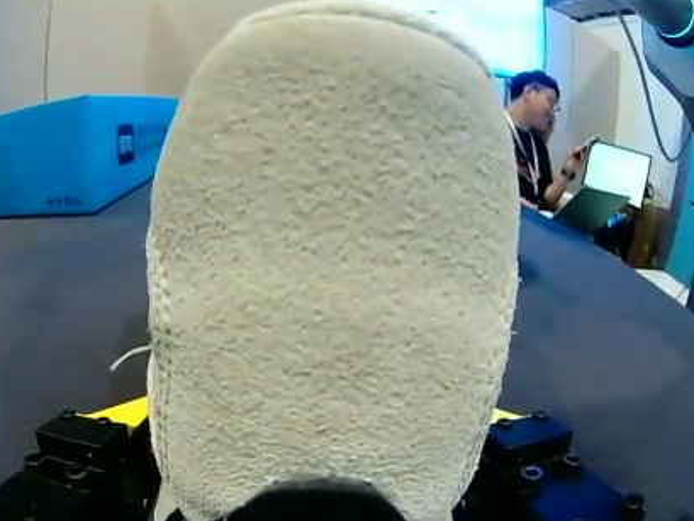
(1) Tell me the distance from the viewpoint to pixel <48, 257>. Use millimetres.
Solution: Roughly 228 mm.
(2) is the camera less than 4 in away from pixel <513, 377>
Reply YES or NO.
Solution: NO
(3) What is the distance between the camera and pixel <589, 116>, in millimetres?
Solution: Around 2033 mm.
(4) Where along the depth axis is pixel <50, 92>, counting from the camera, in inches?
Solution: Estimated at 61.1 in.
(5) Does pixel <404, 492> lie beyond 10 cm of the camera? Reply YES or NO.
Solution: NO
